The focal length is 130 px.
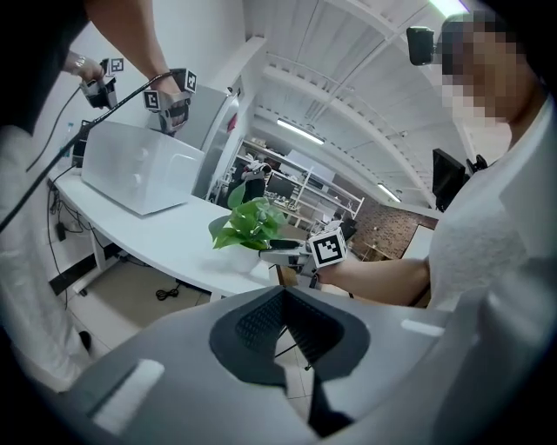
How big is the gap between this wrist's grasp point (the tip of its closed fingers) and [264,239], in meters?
0.173

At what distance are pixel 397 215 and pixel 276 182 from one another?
4.151 meters

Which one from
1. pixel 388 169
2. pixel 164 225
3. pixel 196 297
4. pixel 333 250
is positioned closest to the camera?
pixel 333 250

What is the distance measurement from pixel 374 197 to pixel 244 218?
5448 millimetres

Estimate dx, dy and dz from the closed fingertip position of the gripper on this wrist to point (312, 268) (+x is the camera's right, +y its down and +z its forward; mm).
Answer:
(57, 45, 156)

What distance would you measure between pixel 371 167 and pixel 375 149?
1.011 metres

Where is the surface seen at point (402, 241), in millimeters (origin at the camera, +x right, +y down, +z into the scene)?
(3749, 585, 3241)

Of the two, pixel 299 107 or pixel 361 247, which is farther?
pixel 361 247

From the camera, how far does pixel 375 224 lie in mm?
4312

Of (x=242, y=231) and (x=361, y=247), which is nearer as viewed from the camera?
(x=242, y=231)

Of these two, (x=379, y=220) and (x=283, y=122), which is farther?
(x=379, y=220)

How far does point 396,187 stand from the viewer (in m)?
3.459

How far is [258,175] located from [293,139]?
2672 millimetres

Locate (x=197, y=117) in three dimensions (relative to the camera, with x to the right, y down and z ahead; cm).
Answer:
(-56.2, -70.4, 65.5)

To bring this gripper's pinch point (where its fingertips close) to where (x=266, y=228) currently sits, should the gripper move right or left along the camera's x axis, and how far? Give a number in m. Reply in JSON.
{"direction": "left", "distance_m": 0.040}

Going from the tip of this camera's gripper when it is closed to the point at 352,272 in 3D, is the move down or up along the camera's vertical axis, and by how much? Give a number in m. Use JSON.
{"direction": "down", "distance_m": 0.051}

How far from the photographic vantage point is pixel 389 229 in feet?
12.362

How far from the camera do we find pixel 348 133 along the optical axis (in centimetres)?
249.9

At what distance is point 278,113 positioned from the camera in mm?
2872

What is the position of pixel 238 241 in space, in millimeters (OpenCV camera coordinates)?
(-89, 38, 259)

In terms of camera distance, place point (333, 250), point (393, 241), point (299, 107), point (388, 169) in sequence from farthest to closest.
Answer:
point (393, 241), point (388, 169), point (299, 107), point (333, 250)

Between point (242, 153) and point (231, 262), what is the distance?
3.399m

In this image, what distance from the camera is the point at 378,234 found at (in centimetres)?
410.2

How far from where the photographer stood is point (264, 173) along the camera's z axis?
5.478 feet

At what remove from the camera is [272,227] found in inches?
11.16

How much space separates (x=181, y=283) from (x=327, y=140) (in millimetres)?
4261

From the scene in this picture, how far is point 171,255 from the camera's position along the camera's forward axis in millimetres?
248
